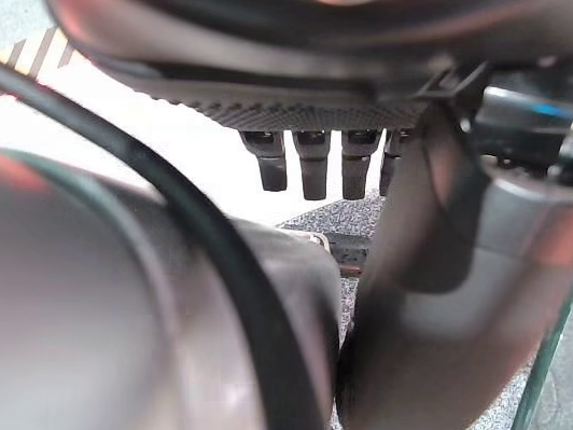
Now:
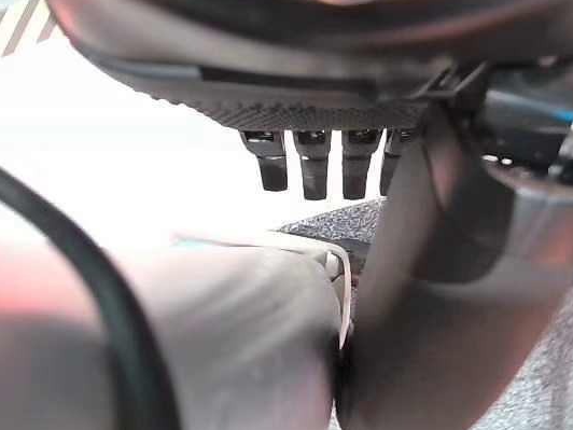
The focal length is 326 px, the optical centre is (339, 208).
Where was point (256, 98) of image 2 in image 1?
on the gripper
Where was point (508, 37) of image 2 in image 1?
on the gripper
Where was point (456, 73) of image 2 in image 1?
on the gripper
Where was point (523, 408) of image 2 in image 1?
hidden
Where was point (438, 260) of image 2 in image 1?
on the gripper
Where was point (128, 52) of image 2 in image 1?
on the gripper
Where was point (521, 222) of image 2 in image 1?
on the gripper
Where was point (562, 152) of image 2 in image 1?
on the gripper
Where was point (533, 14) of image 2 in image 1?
on the gripper
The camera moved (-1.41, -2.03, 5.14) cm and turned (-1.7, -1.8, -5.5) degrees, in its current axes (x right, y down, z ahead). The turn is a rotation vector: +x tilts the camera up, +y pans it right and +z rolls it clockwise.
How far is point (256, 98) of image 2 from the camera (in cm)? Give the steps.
In image 1: it moves with the camera, so can't triangulate
Depth ≈ 6.8 cm
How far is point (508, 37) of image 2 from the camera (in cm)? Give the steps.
In image 1: it moves with the camera, so can't triangulate
Depth ≈ 5.1 cm
